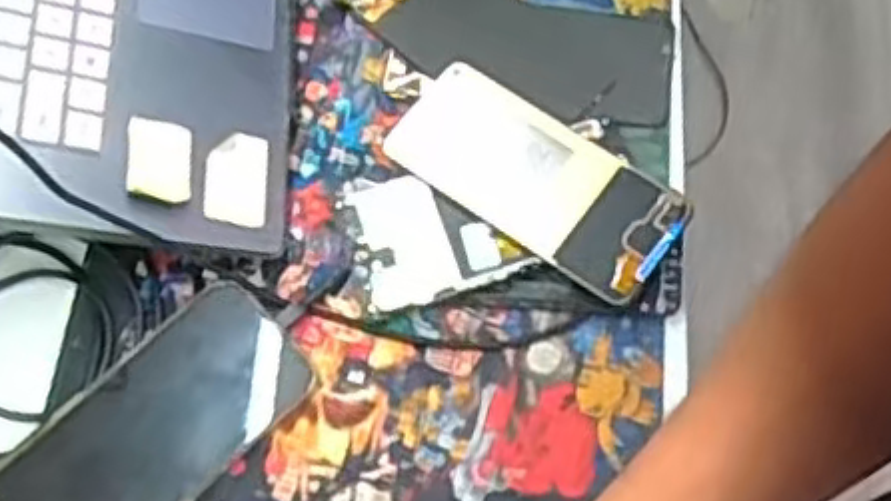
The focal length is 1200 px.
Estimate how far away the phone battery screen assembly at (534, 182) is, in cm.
62.7
